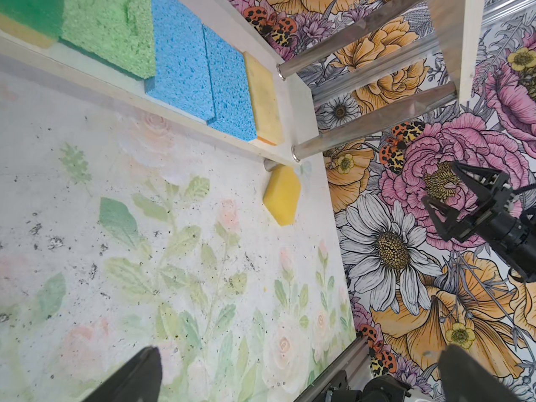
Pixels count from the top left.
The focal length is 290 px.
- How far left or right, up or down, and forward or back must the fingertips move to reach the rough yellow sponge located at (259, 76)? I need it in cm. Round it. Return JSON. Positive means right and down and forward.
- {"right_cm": -6, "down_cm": -5, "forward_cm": 40}
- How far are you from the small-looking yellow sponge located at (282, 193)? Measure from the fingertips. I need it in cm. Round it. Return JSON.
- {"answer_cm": 45}
